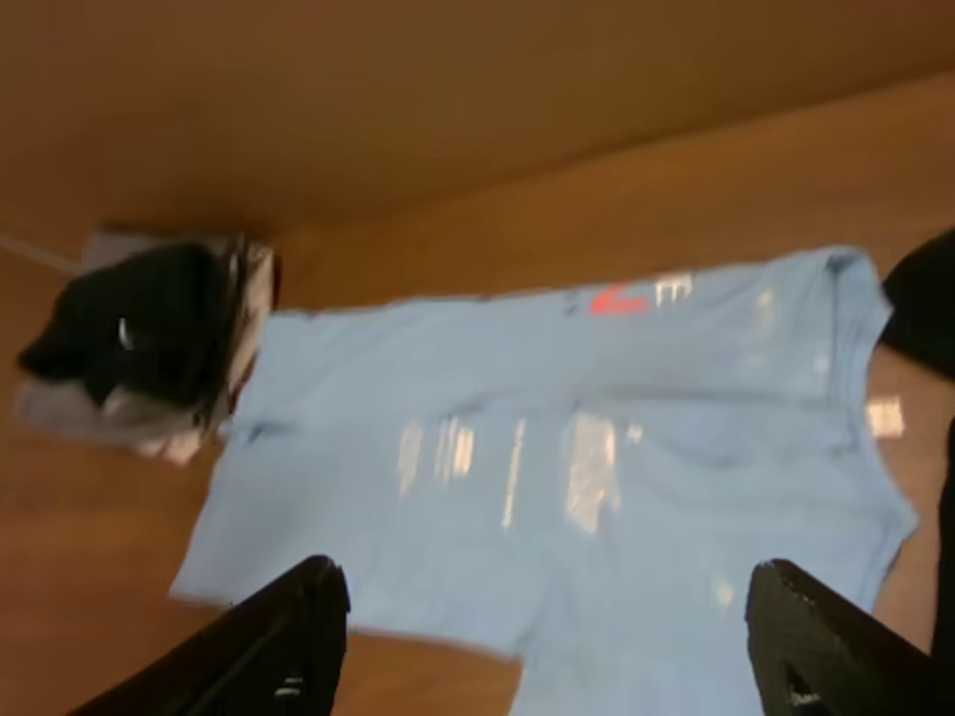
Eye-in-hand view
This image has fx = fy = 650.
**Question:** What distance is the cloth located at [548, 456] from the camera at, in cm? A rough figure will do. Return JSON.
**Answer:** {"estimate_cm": 61}

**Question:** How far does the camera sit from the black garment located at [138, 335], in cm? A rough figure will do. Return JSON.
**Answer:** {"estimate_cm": 74}

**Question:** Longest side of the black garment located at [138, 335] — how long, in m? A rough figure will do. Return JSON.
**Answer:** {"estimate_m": 0.23}

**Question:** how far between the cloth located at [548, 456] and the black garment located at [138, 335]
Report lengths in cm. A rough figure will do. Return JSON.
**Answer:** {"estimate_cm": 50}

